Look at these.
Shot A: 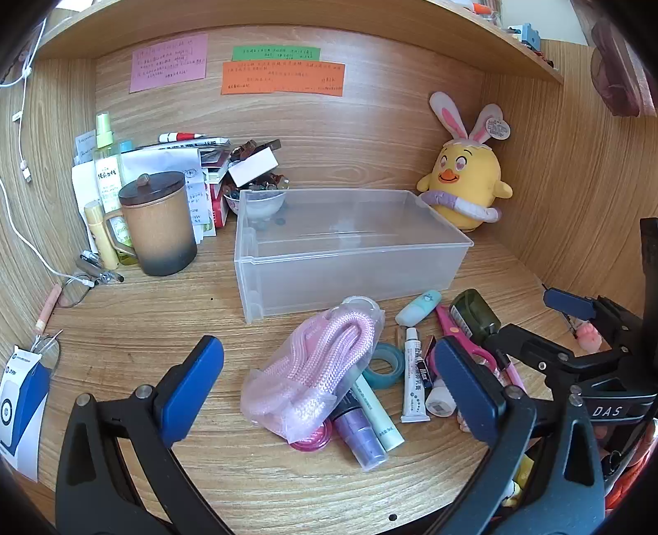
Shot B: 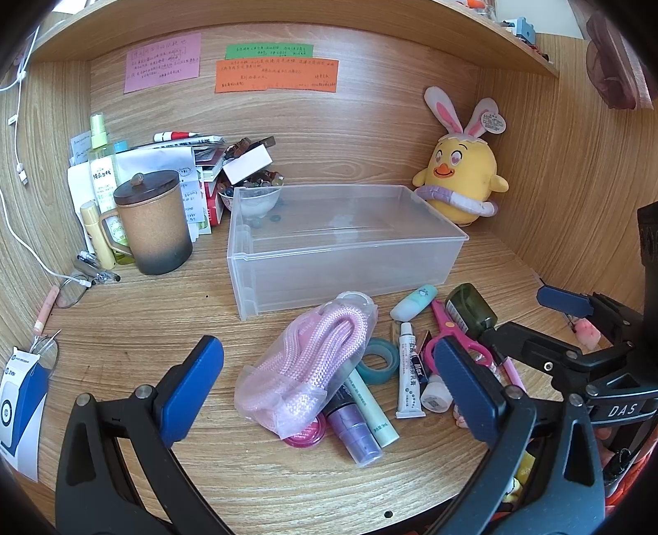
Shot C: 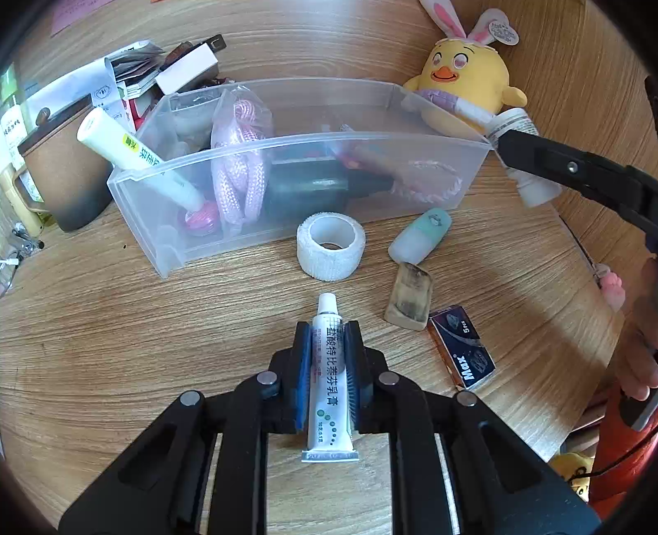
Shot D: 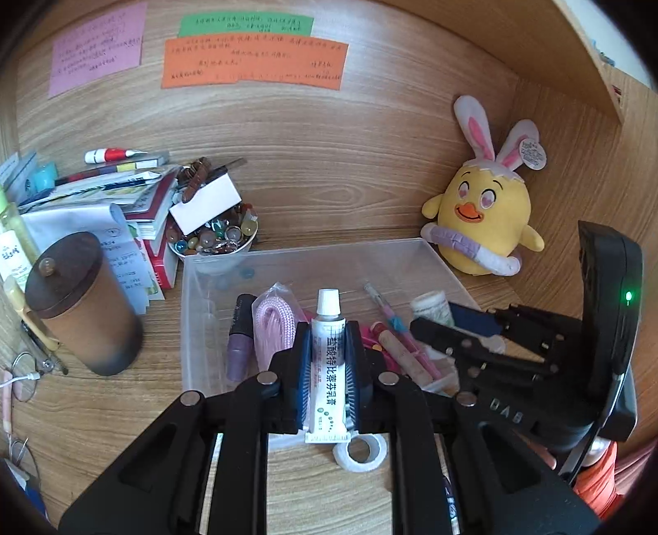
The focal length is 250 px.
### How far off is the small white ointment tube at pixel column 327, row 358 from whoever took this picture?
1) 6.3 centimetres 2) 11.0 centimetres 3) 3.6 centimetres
2

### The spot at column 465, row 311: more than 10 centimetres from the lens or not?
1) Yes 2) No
1

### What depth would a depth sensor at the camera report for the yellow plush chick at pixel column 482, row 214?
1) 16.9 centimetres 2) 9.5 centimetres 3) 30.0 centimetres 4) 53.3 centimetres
3

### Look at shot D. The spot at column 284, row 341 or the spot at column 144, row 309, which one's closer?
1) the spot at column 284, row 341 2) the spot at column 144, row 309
1

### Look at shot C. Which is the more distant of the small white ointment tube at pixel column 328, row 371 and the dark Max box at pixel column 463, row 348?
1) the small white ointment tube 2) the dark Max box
2

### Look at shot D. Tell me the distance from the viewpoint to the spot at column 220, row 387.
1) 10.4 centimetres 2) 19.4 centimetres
2

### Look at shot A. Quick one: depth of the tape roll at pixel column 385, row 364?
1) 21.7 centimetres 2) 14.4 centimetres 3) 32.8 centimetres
1

